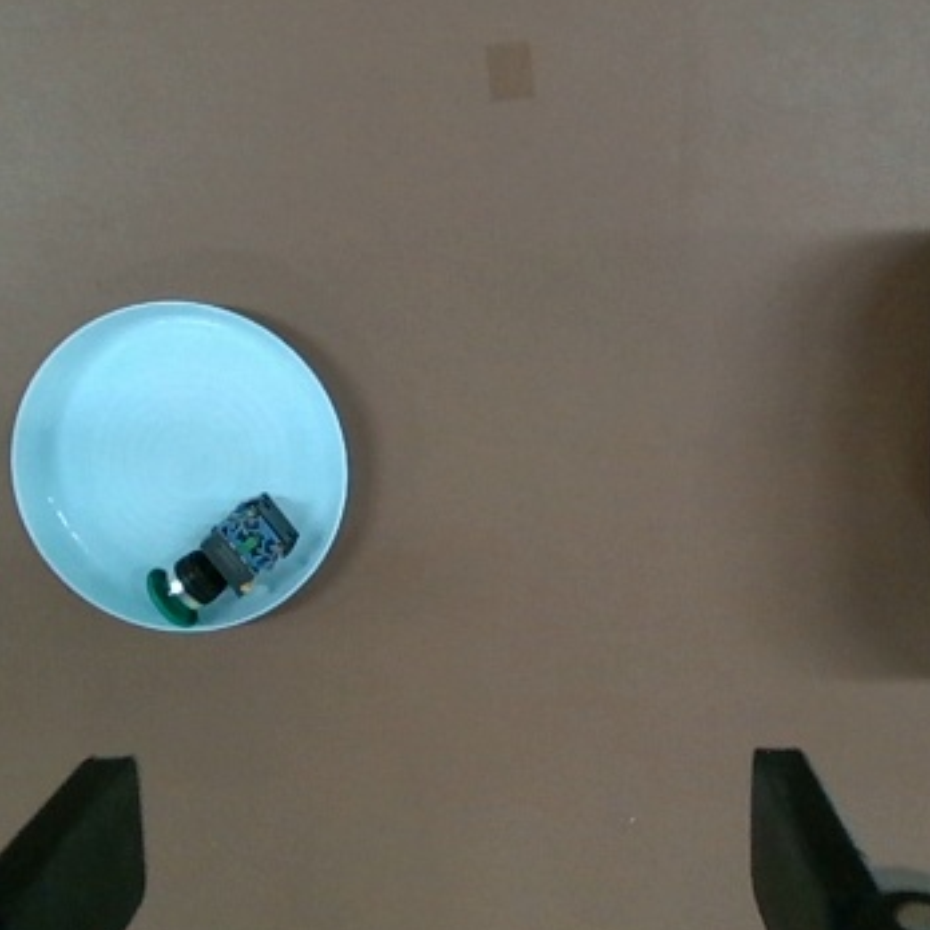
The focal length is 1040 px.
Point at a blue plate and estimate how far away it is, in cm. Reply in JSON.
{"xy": [175, 410], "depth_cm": 58.1}
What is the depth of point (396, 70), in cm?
55.8
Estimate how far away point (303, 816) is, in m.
0.614
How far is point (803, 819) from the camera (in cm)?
12.7
